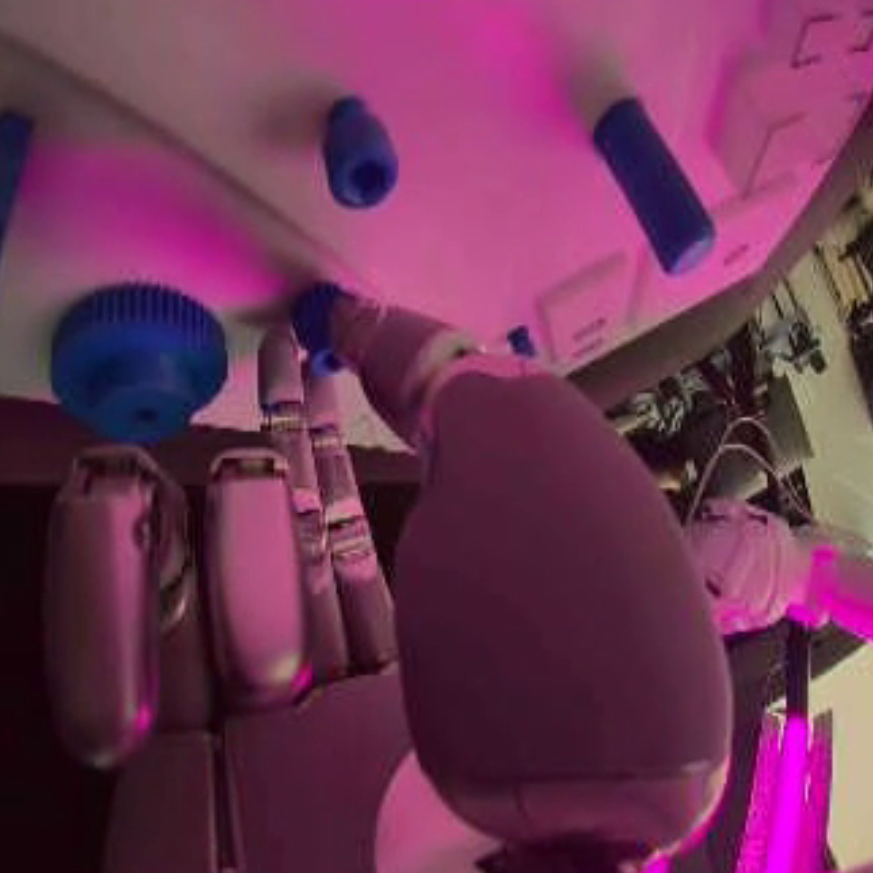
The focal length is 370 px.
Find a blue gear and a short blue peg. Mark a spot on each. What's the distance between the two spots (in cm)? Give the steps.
Blue gear: at (136, 359), depth ≈ 9.0 cm
Short blue peg: at (356, 150), depth ≈ 5.4 cm
Offset in the image plane ≈ 7.5 cm
Depth offset = 9.0 - 5.4 = 3.6 cm
Total distance = sqrt(offset in the image plane^2 + depth offset^2) = sqrt(7.5^2 + 3.6^2) = 8.3 cm
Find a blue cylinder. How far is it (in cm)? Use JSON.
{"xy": [657, 183], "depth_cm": 6.7}
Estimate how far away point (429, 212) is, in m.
0.094
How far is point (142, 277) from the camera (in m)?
0.083
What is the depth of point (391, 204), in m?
0.087
